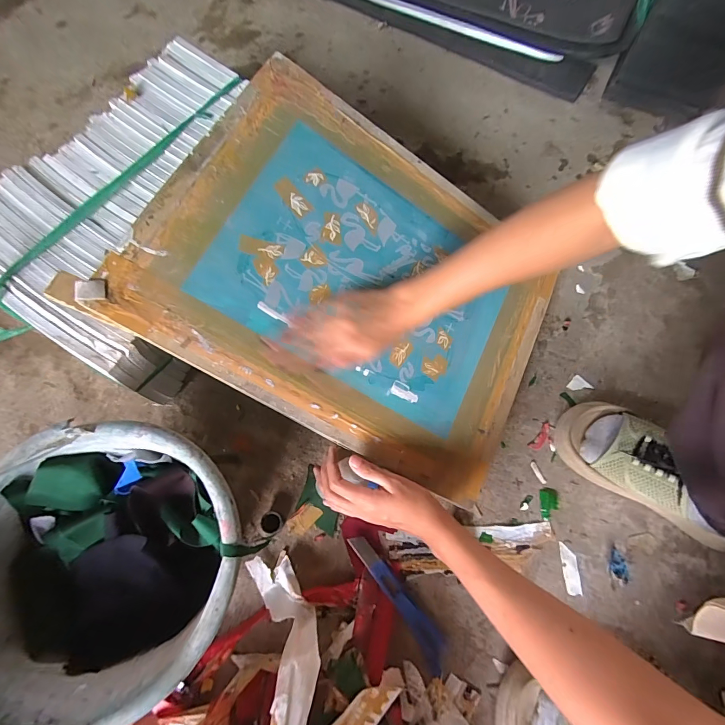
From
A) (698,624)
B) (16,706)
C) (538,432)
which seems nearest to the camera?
(16,706)

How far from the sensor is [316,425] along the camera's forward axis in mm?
399

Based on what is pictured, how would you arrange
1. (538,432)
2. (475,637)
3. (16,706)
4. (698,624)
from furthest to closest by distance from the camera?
(538,432)
(475,637)
(698,624)
(16,706)

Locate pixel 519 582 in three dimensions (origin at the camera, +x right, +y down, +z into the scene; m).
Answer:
(0.132, 0.184, 0.311)

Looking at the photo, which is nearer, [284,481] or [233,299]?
[233,299]

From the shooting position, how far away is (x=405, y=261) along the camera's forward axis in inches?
18.17

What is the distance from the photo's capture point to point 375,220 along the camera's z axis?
454mm

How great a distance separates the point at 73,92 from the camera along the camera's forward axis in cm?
69.5

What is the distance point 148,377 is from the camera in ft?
1.426

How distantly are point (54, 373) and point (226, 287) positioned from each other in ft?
1.123

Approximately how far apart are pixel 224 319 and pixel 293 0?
2.673 feet

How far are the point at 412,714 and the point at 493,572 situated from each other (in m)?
0.219

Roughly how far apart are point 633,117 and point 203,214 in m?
0.789

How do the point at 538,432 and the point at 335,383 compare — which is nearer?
the point at 335,383

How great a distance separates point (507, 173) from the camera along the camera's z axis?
639mm

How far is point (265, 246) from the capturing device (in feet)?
1.335

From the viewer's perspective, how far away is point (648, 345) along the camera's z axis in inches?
21.25

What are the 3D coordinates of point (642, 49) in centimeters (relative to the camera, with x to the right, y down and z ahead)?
(47.4, -53.0, 62.8)

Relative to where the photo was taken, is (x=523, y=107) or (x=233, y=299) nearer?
(x=233, y=299)

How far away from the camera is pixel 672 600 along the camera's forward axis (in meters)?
0.439

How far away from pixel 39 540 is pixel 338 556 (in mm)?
309

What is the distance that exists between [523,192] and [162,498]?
687 millimetres

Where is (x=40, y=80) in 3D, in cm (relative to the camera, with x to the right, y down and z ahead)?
(-60.8, -53.2, 69.9)
